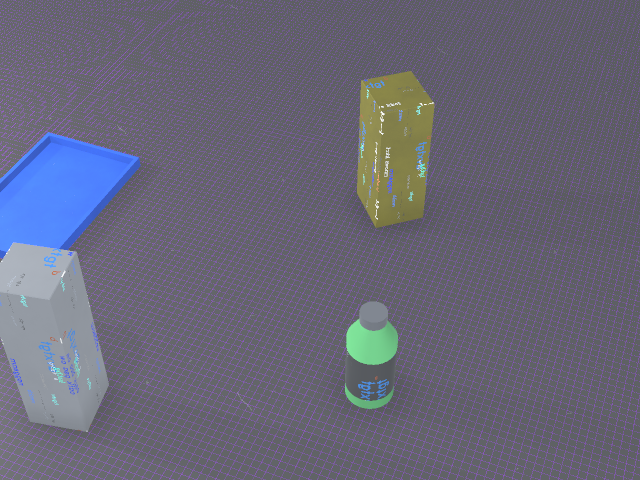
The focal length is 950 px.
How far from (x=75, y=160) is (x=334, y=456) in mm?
624

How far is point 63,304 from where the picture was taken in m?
0.932

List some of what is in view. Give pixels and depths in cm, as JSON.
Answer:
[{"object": "bottle", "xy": [371, 357], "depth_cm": 100.8}]

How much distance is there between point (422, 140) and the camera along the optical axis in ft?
3.954

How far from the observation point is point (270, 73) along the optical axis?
155.4 cm

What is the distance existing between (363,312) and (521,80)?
696 mm

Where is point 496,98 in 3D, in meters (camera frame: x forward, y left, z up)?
(1.505, -0.279, 0.224)

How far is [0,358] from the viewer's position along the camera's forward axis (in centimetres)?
112.2

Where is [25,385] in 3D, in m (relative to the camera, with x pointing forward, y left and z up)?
(1.008, 0.312, -0.154)

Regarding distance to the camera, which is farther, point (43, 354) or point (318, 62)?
point (318, 62)

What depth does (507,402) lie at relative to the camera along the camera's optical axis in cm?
107.7

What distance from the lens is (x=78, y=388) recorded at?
3.288 feet

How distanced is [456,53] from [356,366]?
751 mm

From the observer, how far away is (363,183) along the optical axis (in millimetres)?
1296

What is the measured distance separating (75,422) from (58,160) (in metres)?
0.482

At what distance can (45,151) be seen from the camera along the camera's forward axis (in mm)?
1400

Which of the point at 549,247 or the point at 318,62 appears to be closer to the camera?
the point at 549,247

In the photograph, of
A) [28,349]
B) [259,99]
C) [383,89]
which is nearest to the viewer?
[28,349]
